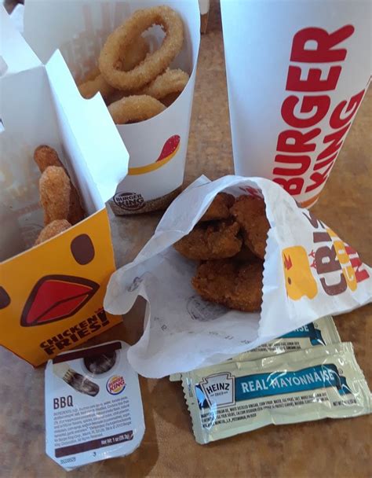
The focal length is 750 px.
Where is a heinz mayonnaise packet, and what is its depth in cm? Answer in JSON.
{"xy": [290, 342], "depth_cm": 40.6}
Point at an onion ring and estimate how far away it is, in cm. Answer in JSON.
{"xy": [151, 59], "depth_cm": 43.2}
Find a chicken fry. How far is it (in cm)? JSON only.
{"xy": [54, 160], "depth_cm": 41.9}
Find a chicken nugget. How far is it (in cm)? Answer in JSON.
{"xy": [231, 284], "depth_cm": 40.8}
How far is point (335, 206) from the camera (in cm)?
46.0
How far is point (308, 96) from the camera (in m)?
0.361
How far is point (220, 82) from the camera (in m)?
0.519
